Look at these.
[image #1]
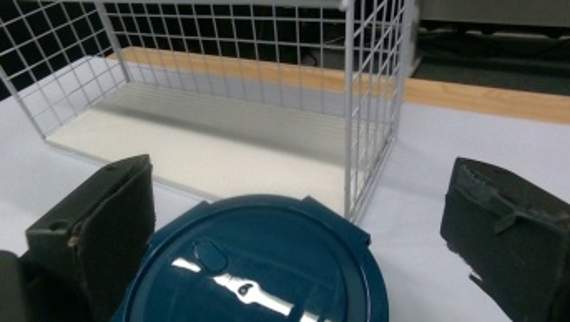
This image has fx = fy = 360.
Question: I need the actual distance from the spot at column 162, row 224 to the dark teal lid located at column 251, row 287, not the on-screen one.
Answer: Approximately 6.4 in

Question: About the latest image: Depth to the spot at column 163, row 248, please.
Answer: Approximately 8.7 in

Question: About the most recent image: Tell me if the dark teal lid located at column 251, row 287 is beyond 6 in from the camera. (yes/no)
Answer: Yes

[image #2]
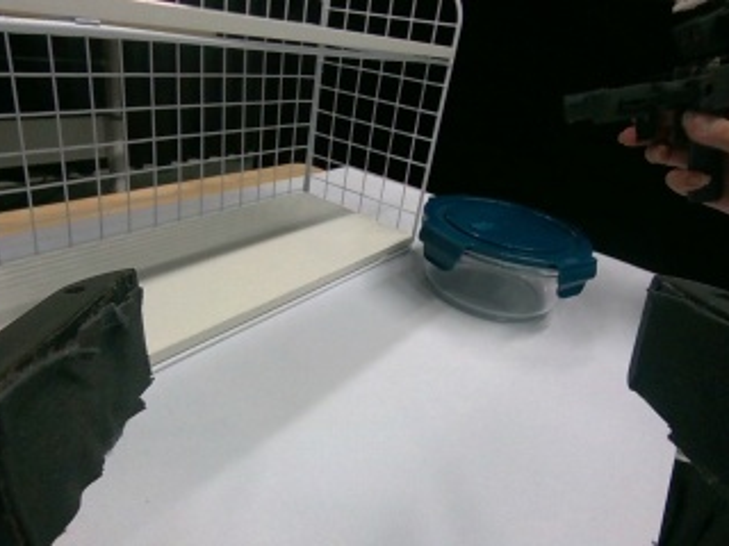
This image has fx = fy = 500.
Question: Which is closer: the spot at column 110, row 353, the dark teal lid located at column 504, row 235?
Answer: The spot at column 110, row 353

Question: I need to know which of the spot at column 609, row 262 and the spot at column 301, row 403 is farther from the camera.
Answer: The spot at column 609, row 262

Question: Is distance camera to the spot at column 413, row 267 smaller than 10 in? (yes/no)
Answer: No

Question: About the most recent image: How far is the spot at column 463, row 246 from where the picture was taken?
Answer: Approximately 15.6 in

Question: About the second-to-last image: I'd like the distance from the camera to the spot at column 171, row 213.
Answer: Approximately 13.3 in

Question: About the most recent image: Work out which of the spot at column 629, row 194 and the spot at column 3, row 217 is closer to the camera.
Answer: The spot at column 3, row 217

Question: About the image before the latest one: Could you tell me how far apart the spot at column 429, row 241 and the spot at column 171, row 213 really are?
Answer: Approximately 8.9 in

